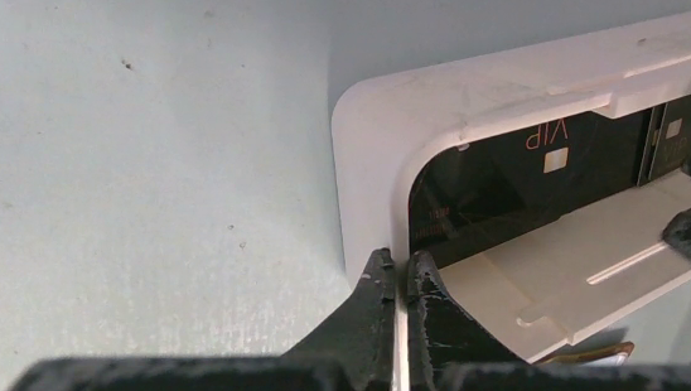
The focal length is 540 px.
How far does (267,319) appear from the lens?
202 millimetres

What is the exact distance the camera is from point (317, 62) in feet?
0.55

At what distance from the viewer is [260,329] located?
203mm

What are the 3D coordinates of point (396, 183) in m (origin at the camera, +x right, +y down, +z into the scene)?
(0.012, -0.003, 0.125)

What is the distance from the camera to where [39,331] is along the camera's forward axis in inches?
6.58

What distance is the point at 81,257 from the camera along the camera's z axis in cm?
16.3

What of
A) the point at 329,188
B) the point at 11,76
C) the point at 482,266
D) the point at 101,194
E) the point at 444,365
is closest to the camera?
the point at 444,365

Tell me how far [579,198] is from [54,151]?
0.20m

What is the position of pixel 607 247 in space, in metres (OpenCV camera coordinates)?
(0.112, 0.022, 0.219)

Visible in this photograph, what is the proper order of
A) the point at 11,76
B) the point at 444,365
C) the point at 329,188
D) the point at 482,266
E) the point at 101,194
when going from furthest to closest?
the point at 482,266
the point at 329,188
the point at 101,194
the point at 11,76
the point at 444,365

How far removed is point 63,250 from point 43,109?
0.04 m

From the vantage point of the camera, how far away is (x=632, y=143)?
0.787ft

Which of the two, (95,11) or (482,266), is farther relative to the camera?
(482,266)

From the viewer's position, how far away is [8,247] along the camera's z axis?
0.502ft

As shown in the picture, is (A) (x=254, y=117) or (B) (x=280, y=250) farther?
(B) (x=280, y=250)

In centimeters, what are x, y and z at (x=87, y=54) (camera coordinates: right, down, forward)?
(-6.2, -3.4, 14.0)

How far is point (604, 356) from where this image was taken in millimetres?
334

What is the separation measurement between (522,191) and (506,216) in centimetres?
1.3

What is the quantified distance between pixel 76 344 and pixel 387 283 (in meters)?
0.11

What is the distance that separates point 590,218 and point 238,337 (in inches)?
6.25

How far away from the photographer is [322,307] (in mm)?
212

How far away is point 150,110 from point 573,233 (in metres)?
0.17

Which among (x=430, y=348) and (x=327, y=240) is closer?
(x=430, y=348)
